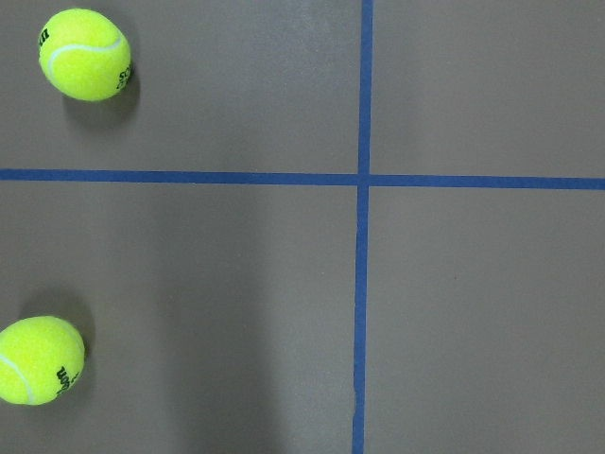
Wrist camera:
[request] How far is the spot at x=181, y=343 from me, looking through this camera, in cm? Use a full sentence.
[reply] The spot at x=181, y=343 has a depth from the camera of 38.5 centimeters.
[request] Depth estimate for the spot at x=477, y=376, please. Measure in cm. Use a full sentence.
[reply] Along the camera's viewing axis, the spot at x=477, y=376 is 38.3 centimeters out.
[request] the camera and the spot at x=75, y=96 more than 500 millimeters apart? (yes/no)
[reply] no
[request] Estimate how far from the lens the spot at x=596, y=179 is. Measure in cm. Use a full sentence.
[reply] In camera coordinates, the spot at x=596, y=179 has a depth of 38.2 centimeters.
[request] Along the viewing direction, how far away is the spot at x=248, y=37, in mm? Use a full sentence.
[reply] The depth of the spot at x=248, y=37 is 384 millimeters.
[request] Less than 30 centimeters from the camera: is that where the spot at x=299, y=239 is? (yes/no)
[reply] no
